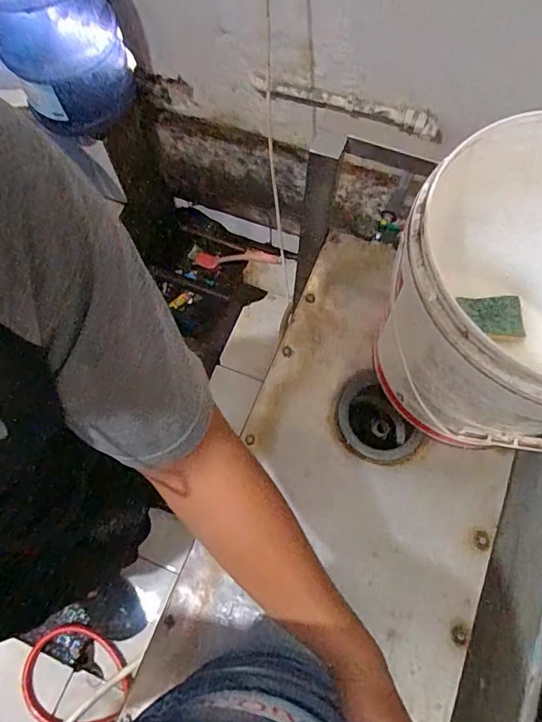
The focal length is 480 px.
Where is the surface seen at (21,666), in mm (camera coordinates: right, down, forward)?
(-627, 767, 1193)

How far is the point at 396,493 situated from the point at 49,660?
107.5cm

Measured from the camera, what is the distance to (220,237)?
1624mm

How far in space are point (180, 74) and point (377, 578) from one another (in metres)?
1.121

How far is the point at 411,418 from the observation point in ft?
2.215

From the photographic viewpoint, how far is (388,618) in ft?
1.998

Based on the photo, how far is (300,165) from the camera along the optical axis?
1.190 metres

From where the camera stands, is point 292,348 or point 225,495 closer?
point 225,495

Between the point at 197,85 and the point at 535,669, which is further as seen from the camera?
the point at 197,85

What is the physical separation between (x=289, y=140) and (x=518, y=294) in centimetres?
68.7

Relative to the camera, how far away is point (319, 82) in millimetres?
1003

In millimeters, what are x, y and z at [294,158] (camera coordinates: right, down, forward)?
(58, -498, 1183)

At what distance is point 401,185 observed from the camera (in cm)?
111.8

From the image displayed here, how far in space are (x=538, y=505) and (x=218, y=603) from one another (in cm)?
50.1

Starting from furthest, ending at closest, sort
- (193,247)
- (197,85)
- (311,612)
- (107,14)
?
1. (193,247)
2. (197,85)
3. (107,14)
4. (311,612)

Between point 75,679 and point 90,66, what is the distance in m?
1.428

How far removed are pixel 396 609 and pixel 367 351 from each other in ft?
1.134

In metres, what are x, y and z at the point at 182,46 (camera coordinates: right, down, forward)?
(-0.194, -0.688, 1.046)

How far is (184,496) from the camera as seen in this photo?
0.408 meters

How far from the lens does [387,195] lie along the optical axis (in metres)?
1.168

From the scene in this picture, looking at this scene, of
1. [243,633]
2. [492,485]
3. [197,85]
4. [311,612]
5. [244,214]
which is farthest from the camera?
[244,214]

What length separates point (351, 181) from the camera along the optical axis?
117.7 centimetres

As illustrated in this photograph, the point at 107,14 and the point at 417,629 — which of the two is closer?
the point at 417,629
